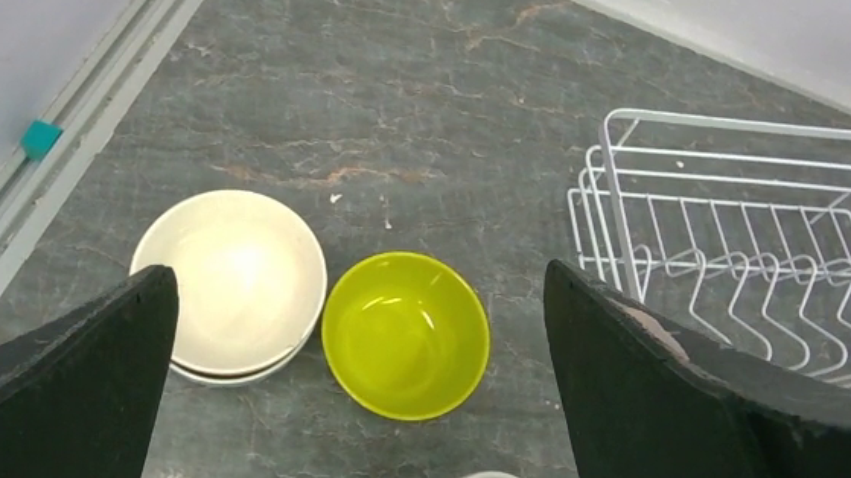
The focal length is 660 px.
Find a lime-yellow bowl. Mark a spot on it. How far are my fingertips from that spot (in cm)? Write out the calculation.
Where the fingertips would meet: pixel (357, 279), depth ≈ 14.9 cm
Lime-yellow bowl: pixel (402, 323), depth ≈ 48.0 cm
Forward = object depth - fingertip depth = 48.0 - 14.9 = 33.1 cm
Right of the fingertips ≈ 2.8 cm
Down from the fingertips ≈ 7.3 cm
Total distance = sqrt(forward^2 + right^2 + down^2) = sqrt(33.1^2 + 2.8^2 + 7.3^2) = 34.0 cm
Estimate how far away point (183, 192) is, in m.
0.508
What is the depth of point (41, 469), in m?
0.087
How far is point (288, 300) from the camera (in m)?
0.430
